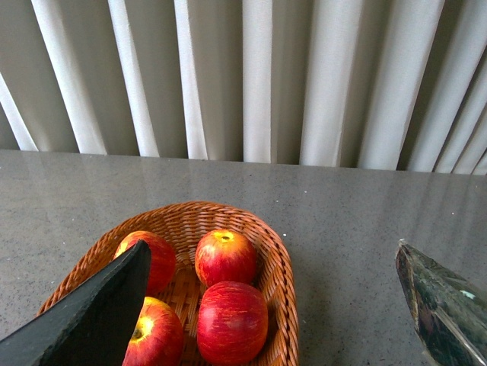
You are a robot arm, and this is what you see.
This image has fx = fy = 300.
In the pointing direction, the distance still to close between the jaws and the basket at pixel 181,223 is 11 inches.
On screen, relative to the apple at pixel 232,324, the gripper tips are higher.
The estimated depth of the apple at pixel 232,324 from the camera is 10 inches.
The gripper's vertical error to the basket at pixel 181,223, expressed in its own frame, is 7 inches down.
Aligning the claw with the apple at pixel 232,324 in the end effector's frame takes 1 inch left and 6 inches down.
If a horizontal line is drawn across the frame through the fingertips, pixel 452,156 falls above it.
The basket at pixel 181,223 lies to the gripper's left.
